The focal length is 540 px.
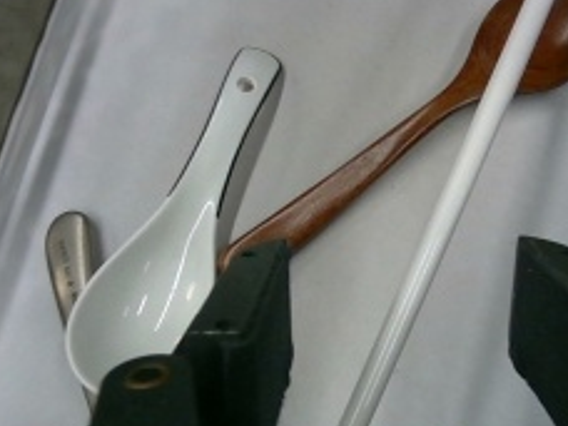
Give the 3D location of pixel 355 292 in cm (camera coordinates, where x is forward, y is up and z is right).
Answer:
(18.8, -2.8, 2.5)

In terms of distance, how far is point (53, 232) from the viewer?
0.684 feet

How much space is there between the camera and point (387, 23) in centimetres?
21.4

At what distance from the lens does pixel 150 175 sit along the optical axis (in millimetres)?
214

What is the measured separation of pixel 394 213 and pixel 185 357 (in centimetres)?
13.2

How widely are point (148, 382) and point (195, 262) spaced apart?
0.124 m

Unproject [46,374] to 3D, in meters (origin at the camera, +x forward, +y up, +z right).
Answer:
(0.201, -0.058, -0.083)

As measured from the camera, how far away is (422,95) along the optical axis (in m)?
0.203

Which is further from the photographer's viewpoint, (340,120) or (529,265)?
(340,120)

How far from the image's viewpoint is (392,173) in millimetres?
197

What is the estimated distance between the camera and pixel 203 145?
7.78 inches

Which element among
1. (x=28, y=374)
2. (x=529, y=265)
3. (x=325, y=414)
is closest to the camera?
(x=529, y=265)

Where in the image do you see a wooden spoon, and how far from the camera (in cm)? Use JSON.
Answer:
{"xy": [429, 105], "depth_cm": 18.9}

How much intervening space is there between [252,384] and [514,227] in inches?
5.54

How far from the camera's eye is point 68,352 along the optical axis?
175mm

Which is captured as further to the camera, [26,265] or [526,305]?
[26,265]

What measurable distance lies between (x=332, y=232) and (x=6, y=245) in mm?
123

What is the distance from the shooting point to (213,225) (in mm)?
194
